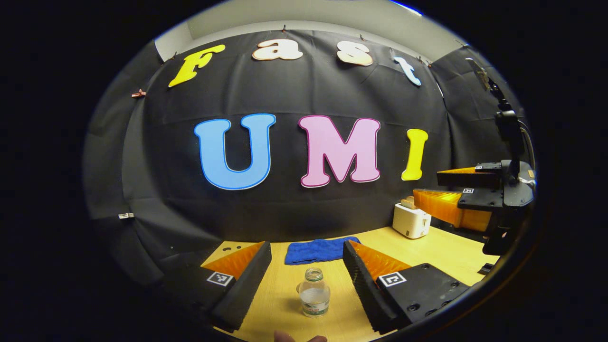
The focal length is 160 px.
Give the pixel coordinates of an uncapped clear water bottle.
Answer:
(314,298)

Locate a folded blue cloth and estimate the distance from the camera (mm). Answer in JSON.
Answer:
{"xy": [316, 250], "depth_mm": 554}

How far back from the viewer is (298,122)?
0.524 metres

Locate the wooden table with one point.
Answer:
(446, 251)

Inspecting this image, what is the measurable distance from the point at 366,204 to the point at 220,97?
0.814m

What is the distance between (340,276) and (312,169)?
1.472 feet

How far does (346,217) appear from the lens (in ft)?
2.041

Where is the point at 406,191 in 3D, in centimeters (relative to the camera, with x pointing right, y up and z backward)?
(52.8, -10.7, -65.2)

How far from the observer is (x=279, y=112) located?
51.3 cm

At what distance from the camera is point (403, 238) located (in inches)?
21.51

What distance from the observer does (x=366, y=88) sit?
540mm

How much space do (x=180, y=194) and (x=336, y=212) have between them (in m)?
0.695

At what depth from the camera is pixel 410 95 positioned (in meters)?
0.568

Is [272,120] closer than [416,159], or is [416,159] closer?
[272,120]

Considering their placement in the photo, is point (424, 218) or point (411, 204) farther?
point (411, 204)

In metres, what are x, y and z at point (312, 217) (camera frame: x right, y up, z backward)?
(0.036, -0.207, -0.601)

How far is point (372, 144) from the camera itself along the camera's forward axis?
572 mm

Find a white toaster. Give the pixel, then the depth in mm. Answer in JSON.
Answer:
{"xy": [411, 221], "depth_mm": 523}

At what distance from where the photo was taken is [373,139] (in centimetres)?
57.0

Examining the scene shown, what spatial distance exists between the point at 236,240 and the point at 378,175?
72.4cm
